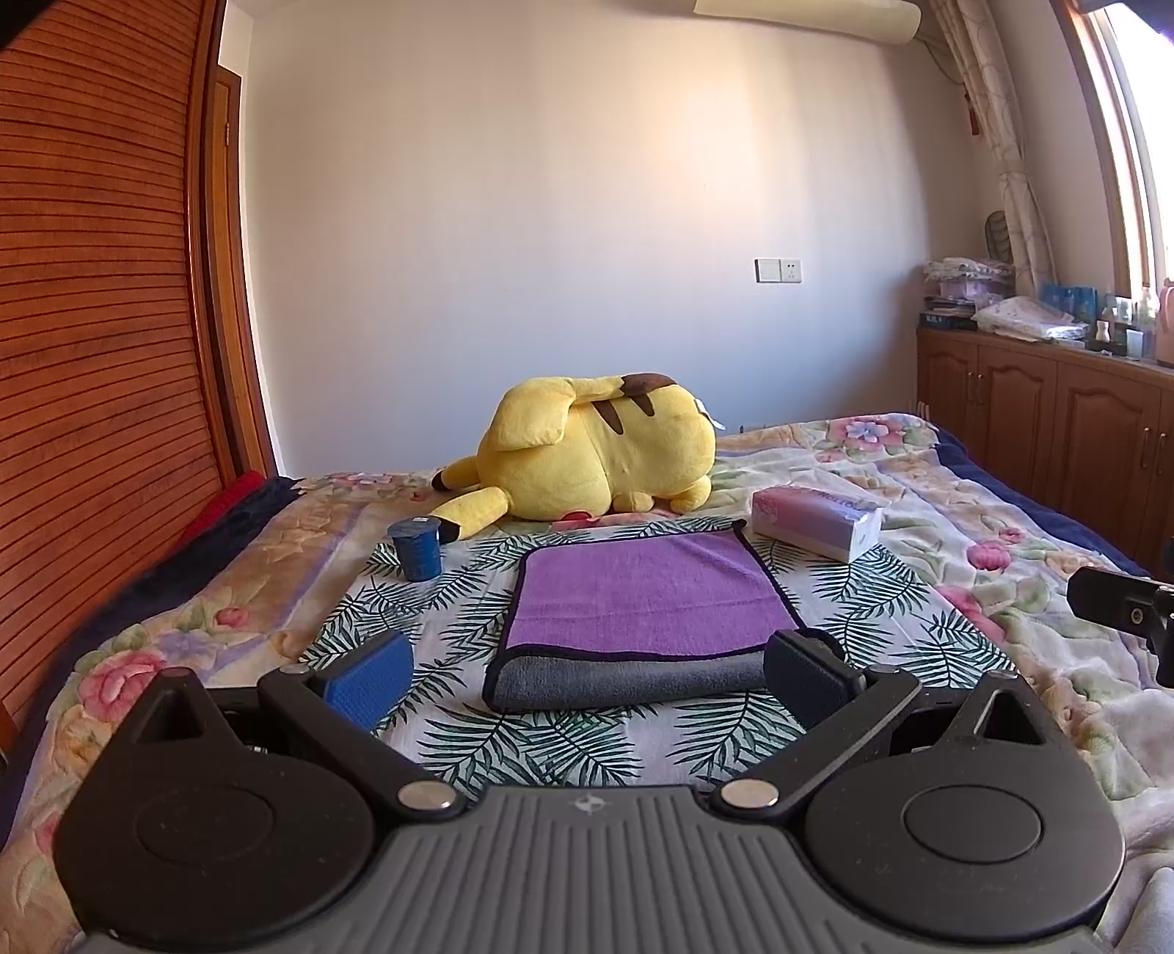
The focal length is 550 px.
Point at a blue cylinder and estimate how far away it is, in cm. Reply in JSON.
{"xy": [413, 538], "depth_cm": 63.1}
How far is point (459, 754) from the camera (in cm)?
37.0
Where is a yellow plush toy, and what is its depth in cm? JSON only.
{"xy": [564, 445], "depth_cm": 82.7}
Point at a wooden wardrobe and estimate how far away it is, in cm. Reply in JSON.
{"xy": [136, 442], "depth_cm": 62.2}
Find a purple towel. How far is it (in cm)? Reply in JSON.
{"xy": [654, 617], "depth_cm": 53.3}
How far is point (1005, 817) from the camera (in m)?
0.045
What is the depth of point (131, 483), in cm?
60.8
